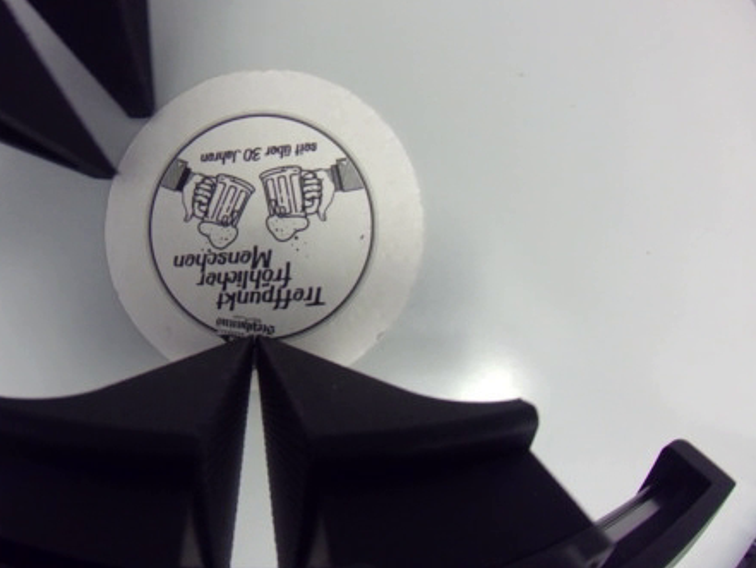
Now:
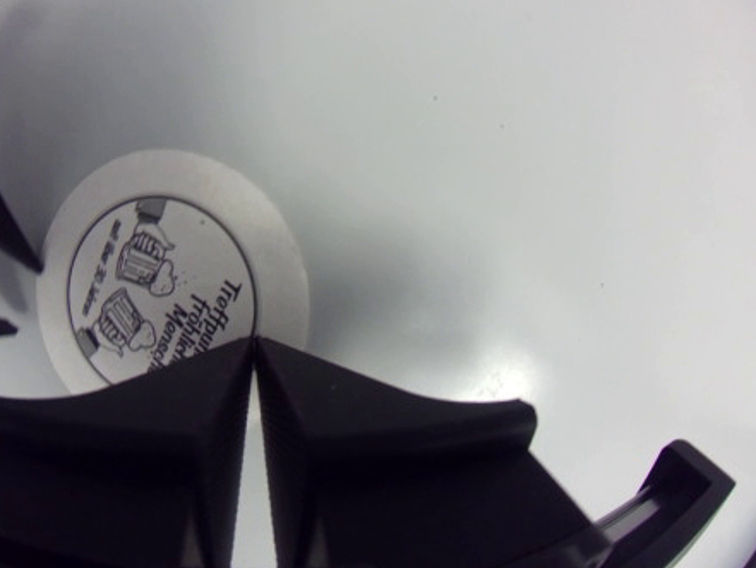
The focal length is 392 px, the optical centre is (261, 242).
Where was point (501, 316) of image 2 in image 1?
[568, 279]
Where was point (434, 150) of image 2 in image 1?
[515, 125]
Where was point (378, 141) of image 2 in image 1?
[469, 111]
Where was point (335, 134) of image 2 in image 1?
[432, 101]
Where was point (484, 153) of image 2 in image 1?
[553, 133]
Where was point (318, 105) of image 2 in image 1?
[415, 73]
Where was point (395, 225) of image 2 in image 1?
[485, 188]
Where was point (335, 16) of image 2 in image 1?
out of view
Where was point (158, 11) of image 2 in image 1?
out of view
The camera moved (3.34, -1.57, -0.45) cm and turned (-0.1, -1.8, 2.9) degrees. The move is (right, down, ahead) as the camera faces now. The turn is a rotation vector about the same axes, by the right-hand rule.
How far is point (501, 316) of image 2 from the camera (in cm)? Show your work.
Match in image 1: (568, 279)
Lens distortion: too large to triangulate
Depth ≈ 10.2 cm
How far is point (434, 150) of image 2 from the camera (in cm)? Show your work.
Match in image 1: (515, 125)
Lens distortion: too large to triangulate
Depth ≈ 10.7 cm
